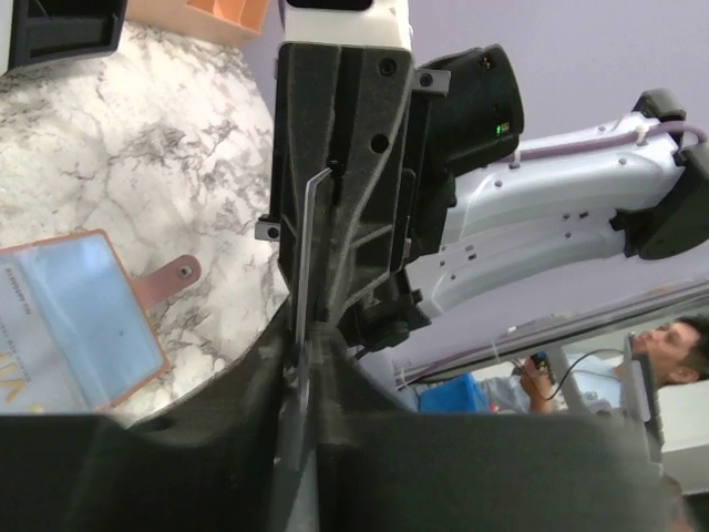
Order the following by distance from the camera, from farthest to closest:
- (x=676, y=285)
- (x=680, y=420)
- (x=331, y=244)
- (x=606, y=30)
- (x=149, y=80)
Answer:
(x=680, y=420) > (x=676, y=285) > (x=606, y=30) > (x=149, y=80) > (x=331, y=244)

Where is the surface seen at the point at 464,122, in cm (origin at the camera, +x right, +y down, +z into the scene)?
(6.4, -8.4, 28.6)

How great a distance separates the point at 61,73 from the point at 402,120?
0.267m

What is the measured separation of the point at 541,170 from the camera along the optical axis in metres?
0.361

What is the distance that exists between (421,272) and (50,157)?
33.3 centimetres

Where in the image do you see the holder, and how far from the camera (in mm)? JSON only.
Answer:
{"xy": [85, 300], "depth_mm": 267}

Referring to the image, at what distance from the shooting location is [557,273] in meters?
0.794

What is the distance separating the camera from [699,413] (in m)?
2.501

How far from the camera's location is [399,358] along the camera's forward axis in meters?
0.882

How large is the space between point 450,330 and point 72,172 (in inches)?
26.50

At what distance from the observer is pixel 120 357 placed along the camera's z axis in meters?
0.277

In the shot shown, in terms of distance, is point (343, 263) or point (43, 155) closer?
point (343, 263)

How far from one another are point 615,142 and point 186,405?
0.384 metres

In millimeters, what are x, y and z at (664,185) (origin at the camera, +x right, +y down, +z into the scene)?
(230, -60, 372)

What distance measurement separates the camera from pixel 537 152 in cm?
36.6

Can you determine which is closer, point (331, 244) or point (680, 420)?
point (331, 244)

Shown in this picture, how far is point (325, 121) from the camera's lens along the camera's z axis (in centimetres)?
19.7

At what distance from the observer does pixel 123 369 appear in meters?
0.276
